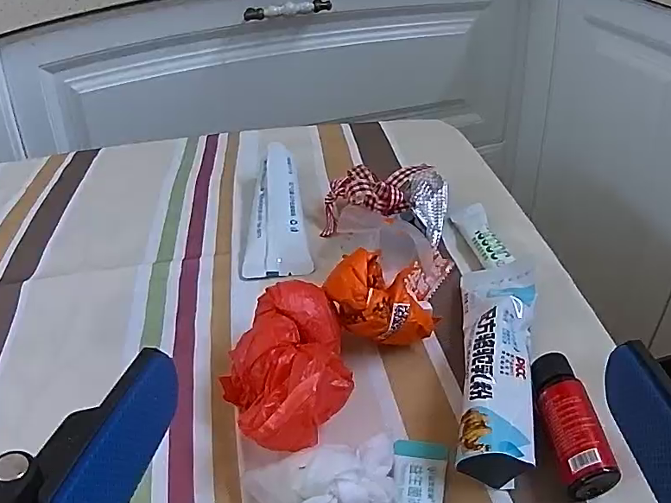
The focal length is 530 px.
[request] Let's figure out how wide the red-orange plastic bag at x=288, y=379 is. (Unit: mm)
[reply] About 52 mm across.
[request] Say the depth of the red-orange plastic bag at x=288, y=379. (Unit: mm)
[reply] Roughly 198 mm from the viewpoint.
